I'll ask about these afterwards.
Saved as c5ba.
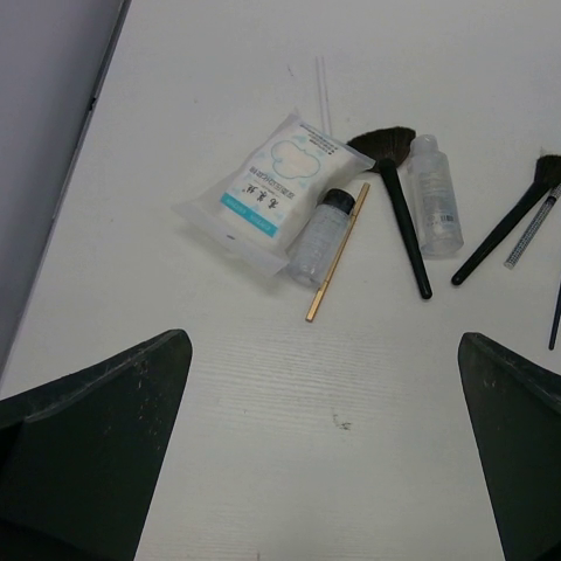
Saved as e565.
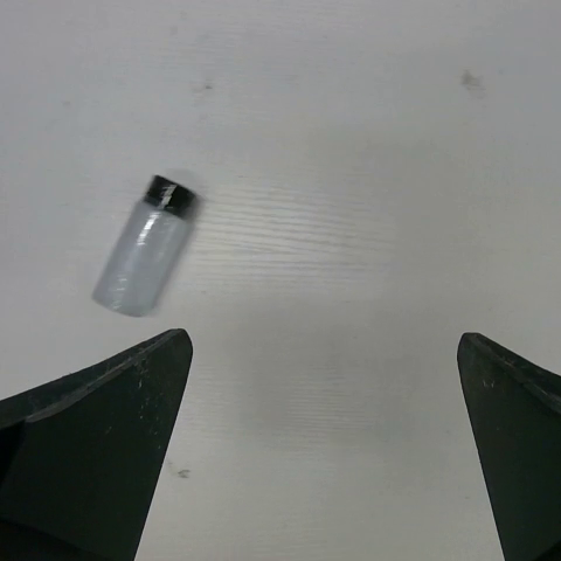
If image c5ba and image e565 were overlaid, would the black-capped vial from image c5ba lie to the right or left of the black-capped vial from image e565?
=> Right
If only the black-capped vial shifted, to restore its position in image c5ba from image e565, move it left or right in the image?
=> Right
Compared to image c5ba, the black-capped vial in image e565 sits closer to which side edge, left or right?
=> Left
